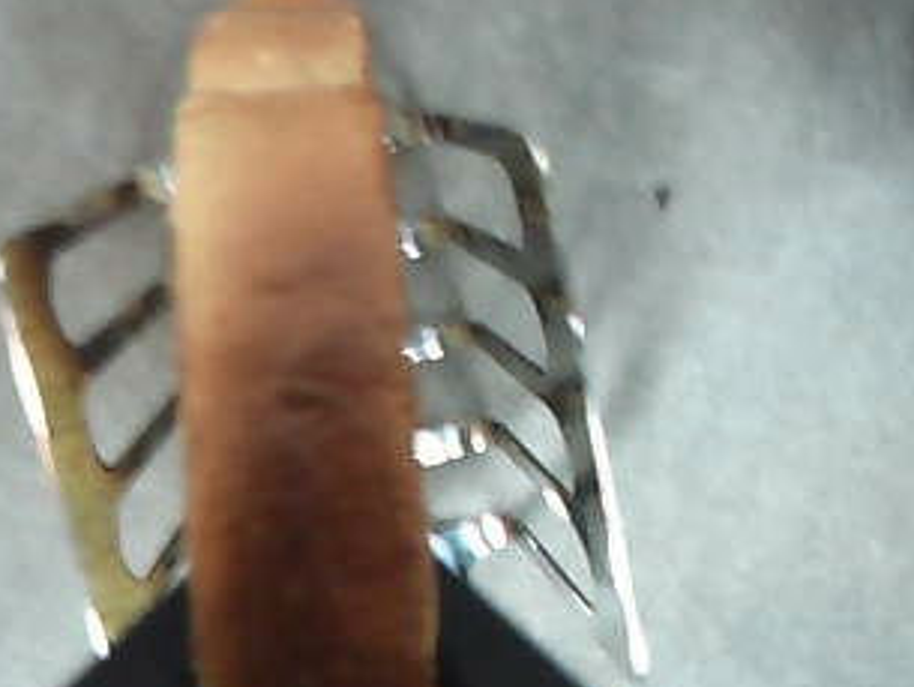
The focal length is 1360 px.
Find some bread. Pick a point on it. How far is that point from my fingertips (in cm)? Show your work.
Where the fingertips would meet: pixel (321, 576), depth ≈ 13.3 cm
Bread: pixel (289, 283), depth ≈ 9.4 cm
Ahead = object depth - fingertip depth = 9.4 - 13.3 = -3.9 cm
Right of the fingertips ≈ -0.2 cm
Down from the fingertips ≈ -2.8 cm
Distance = √(ahead² + right² + down²) = √((-3.9)² + (-0.2)² + (-2.8)²) = 4.8 cm
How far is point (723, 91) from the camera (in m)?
0.241
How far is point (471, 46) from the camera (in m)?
0.238
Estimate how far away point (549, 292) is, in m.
0.247
